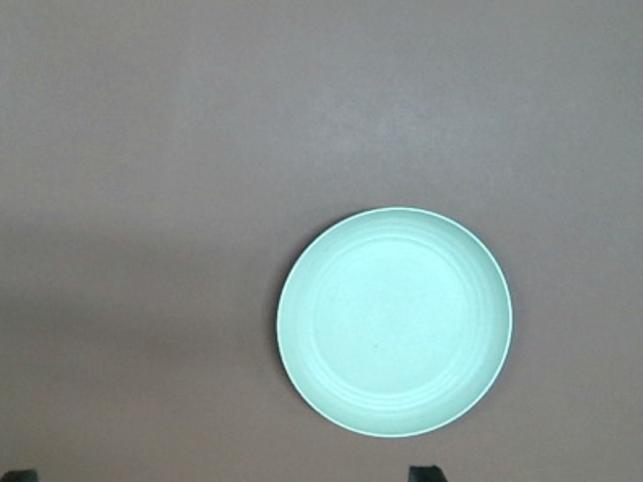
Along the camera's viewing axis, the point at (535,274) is 62.6 cm out.
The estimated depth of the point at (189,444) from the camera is 61.7 cm.
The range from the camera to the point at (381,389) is 62.1 cm.
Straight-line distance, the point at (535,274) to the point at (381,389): 18.8 cm.
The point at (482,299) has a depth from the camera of 61.8 cm.
